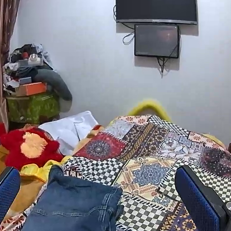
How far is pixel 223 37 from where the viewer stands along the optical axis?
4.368ft

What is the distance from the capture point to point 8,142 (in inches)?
28.89

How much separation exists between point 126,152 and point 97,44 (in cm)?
129.1

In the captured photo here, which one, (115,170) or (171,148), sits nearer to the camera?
(115,170)

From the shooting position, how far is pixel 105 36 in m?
1.69

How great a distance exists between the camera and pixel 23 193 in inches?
18.72

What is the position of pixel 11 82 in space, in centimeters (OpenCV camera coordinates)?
(-107.2, -34.7, 166.4)

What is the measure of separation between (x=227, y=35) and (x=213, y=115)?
0.75 m

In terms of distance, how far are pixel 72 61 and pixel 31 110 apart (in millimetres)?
688

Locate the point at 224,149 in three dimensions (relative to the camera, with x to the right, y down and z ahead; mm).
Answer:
(564, 174, 813)

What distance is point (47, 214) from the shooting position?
0.40 meters

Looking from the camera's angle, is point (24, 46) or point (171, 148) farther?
point (24, 46)

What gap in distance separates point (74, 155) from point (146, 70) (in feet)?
3.86

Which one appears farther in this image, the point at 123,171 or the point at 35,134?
the point at 35,134

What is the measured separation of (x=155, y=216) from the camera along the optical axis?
44.8cm

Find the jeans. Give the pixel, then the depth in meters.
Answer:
[74, 213], 0.412 meters

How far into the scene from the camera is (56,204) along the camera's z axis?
0.44 meters

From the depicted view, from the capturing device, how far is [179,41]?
148.1 centimetres
